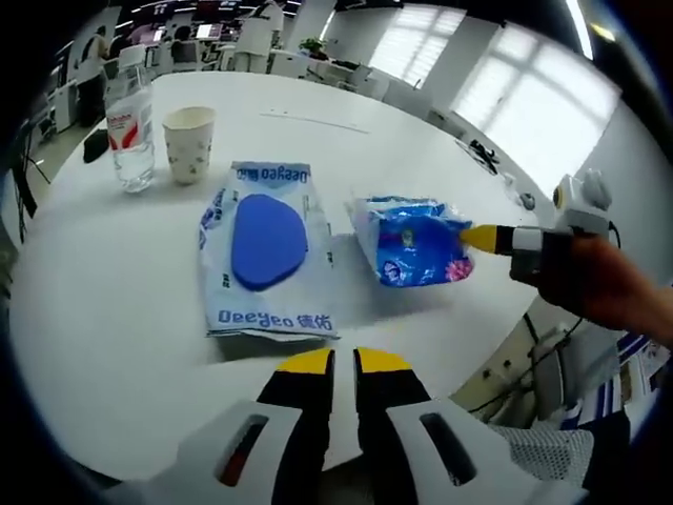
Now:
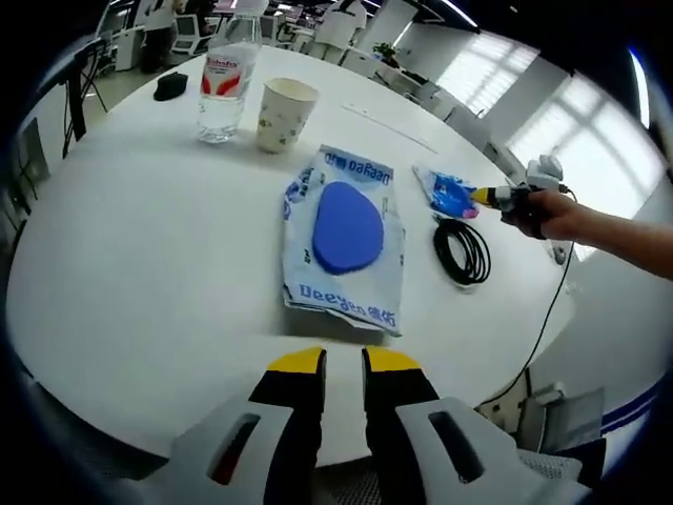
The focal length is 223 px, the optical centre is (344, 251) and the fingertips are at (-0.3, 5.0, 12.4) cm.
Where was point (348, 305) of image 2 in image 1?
[271, 320]
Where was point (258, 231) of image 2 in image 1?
[181, 268]
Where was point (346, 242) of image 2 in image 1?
[266, 254]
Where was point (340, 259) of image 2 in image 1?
[261, 274]
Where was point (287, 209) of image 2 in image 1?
[202, 238]
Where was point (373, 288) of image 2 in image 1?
[302, 295]
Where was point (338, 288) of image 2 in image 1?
[261, 305]
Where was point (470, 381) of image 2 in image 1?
[449, 362]
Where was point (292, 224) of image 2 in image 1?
[208, 252]
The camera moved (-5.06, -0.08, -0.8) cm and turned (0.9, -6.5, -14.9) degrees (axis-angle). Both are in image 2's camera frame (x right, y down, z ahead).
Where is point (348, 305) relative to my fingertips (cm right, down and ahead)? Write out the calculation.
In image 1: (271, 320)
Lens distortion: too large to triangulate
Estimated depth ≈ 16.1 cm
Right of the camera = (x - centre x) · depth / focal length = (348 - 344) · 16.1 / 223 = 0.3 cm
Down from the camera = (y - centre y) · depth / focal length = (305 - 251) · 16.1 / 223 = 3.9 cm
Offset = (right, down, depth) - fingertips = (0.3, 3.9, 16.1) - (-0.3, 5.0, 12.4) = (0.6, -1.1, 3.7) cm
If I closed now, would that point be between the fingertips? no
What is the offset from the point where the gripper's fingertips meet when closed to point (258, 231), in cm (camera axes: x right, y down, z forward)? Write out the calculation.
In image 1: (181, 268)
Lens distortion: too large to triangulate
Estimated depth ≈ 18.2 cm
Right of the camera ≈ -7.5 cm
Down from the camera ≈ -1.7 cm
Offset = (right, down, depth) - fingertips = (-7.5, -1.7, 18.2) - (-0.3, 5.0, 12.4) = (-7.2, -6.7, 5.8) cm
If I closed now, would that point be between the fingertips? no
